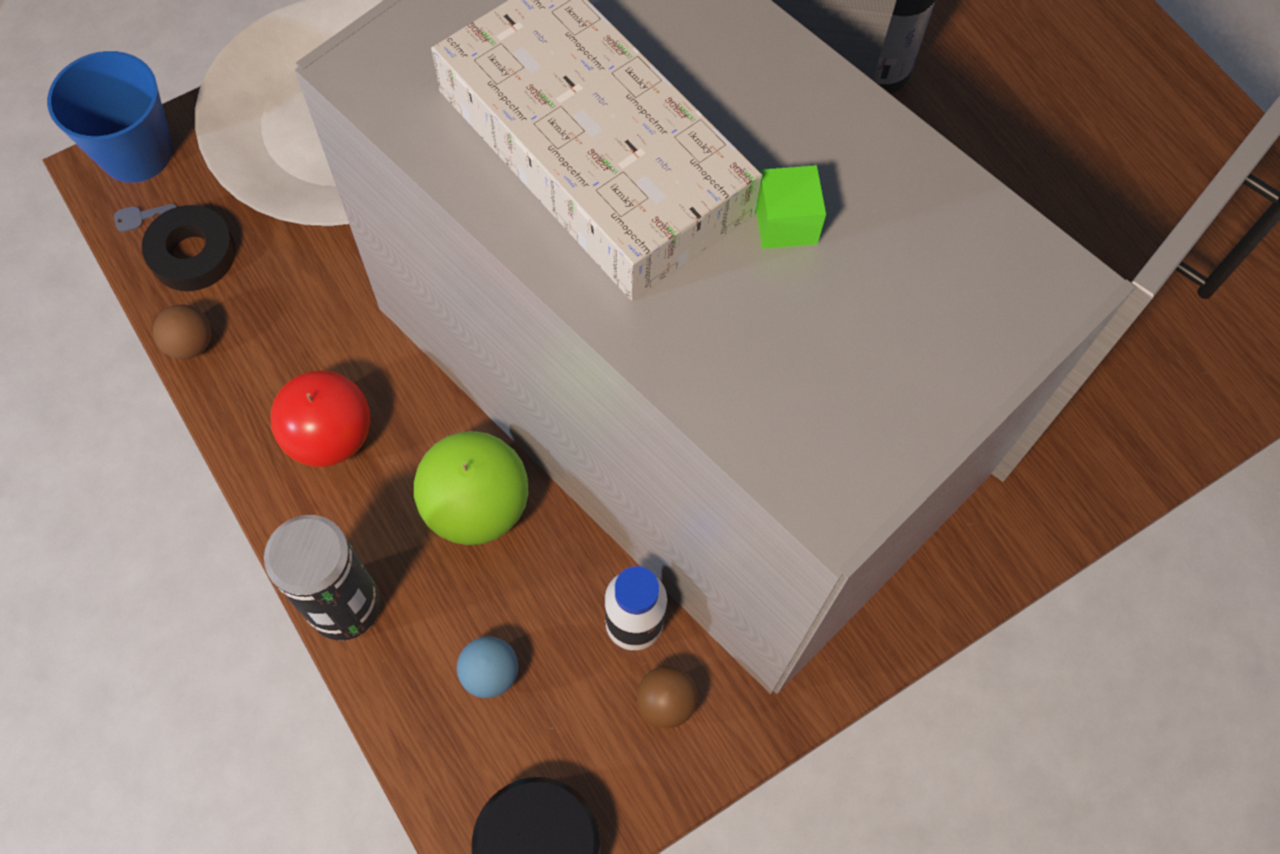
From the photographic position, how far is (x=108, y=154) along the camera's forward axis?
1.020m

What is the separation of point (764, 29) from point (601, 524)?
37.8cm

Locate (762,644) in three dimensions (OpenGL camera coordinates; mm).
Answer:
(81, -143, -840)

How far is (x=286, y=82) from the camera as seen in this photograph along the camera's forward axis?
1.110 metres

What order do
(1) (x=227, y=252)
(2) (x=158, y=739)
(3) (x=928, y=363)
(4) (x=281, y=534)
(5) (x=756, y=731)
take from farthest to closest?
(2) (x=158, y=739), (1) (x=227, y=252), (5) (x=756, y=731), (4) (x=281, y=534), (3) (x=928, y=363)

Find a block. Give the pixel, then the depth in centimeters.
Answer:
(790, 207), 68.8 centimeters

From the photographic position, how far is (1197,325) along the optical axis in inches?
40.94

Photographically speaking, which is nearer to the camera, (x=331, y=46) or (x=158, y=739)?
(x=331, y=46)

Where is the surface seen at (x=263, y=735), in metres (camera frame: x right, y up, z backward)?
(-0.483, -0.395, -1.636)

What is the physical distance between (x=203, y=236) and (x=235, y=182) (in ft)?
0.170

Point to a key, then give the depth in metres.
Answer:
(136, 217), 1.056 metres

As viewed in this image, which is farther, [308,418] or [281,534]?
[308,418]

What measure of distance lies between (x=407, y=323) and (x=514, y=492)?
0.176 m

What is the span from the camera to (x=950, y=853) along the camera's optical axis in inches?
62.87

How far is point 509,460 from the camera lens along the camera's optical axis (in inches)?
35.98

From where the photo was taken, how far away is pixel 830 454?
2.188 feet

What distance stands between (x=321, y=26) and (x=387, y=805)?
96.0 cm

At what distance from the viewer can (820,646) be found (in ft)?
2.952

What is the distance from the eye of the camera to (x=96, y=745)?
5.338ft
